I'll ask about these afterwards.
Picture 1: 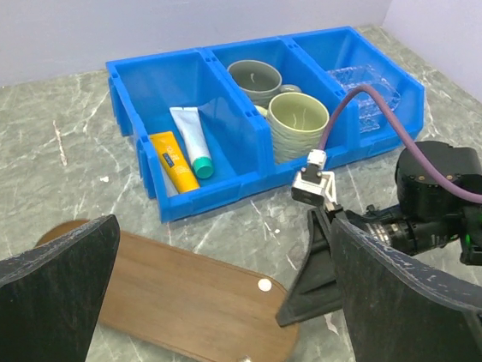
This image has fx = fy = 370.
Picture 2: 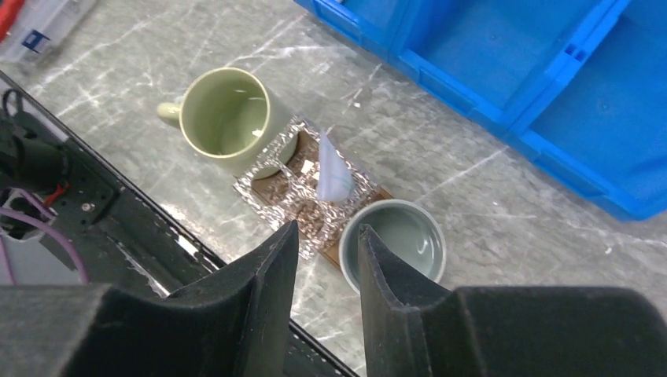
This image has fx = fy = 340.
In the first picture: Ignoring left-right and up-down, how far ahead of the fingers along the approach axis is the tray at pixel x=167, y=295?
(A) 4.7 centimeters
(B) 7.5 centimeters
(B) 7.5 centimeters
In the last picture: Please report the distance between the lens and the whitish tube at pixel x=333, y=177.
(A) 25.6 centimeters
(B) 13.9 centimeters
(A) 25.6 centimeters
